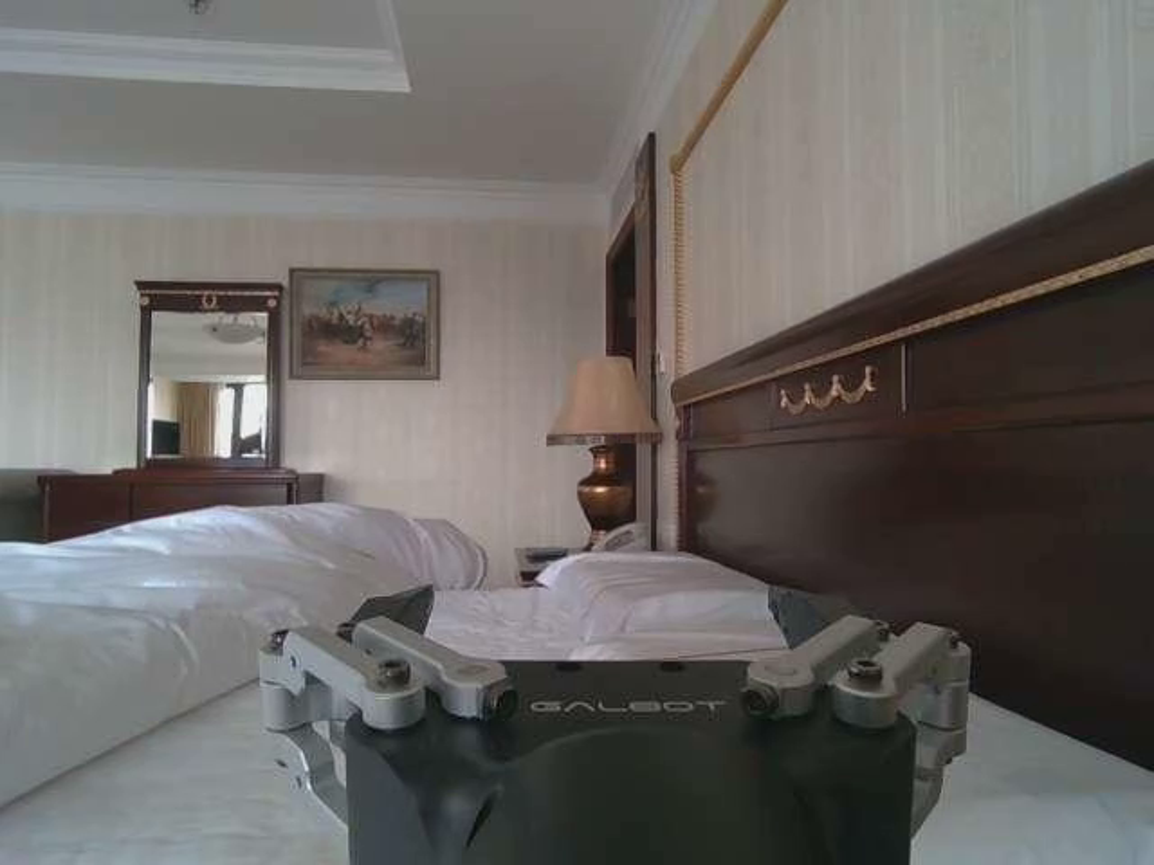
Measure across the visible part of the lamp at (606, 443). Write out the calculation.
Physical span ≈ 54.1 cm
Opposite edges: (575, 368), (631, 503)
Span in pixels = √((631 − 575)² + (503 − 368)²) = 146 px
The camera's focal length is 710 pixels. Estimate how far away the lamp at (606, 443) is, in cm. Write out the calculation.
Distance from the camera = focal length × physical span ÷ span in pixels = 710 × 54.1 ÷ 146 = 263.1 cm
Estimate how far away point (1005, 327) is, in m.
0.82
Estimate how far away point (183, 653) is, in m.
0.97
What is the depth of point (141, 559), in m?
1.12
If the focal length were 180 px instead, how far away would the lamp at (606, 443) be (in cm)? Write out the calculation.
Distance from the camera = focal length × physical span ÷ span in pixels = 180 × 54.1 ÷ 146 = 66.7 cm
